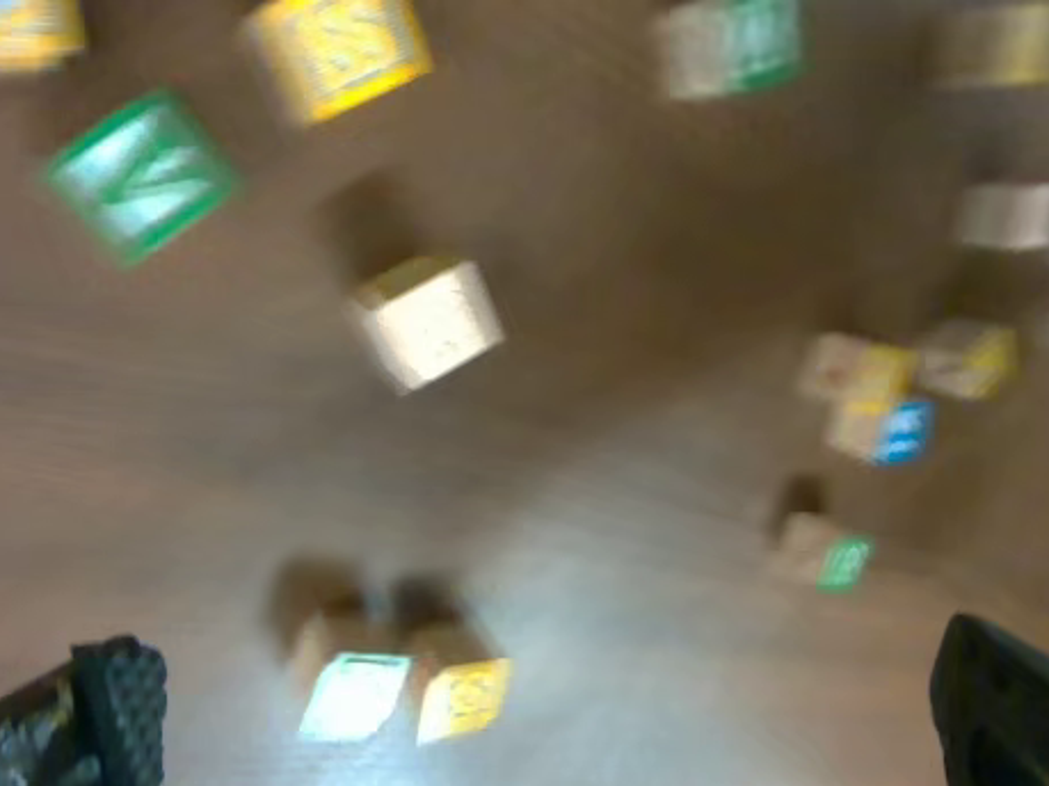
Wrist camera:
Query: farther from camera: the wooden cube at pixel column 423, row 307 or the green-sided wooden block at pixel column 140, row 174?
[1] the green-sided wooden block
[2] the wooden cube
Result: 2
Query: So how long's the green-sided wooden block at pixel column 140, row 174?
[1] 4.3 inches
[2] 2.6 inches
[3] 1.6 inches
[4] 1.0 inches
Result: 3
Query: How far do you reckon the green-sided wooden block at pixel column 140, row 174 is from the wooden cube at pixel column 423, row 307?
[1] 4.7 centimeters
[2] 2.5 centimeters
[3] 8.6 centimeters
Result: 3
